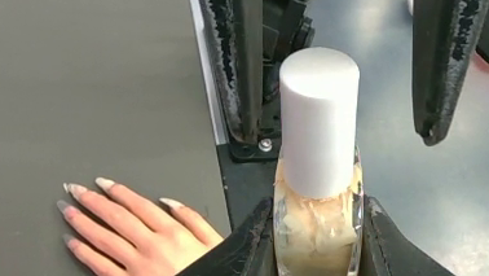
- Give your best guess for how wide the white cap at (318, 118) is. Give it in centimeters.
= 1.5
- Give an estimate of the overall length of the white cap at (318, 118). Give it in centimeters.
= 3.2
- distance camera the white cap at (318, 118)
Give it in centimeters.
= 9.5
